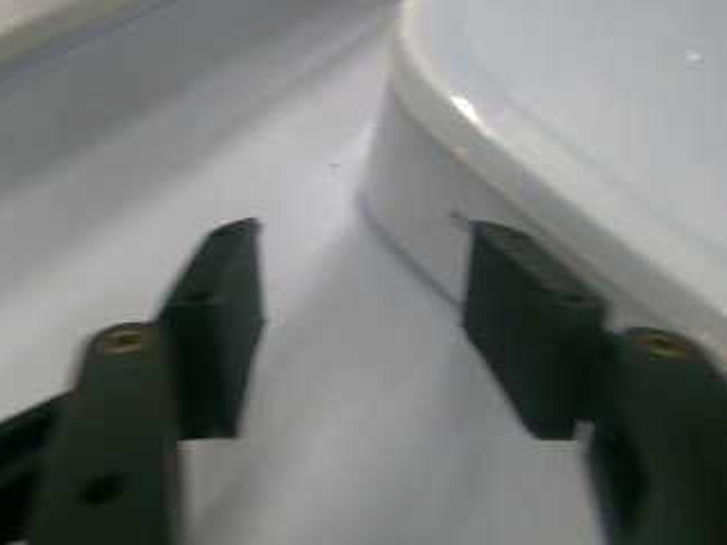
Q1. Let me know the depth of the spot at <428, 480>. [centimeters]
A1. 12.7 cm

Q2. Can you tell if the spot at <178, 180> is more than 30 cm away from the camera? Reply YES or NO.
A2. NO

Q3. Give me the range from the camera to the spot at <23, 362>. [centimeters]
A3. 11.7 cm

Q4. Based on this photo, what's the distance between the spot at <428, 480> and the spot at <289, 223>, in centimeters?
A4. 8.2 cm

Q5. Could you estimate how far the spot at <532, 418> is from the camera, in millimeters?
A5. 87 mm

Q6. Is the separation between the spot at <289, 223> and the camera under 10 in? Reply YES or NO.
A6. YES

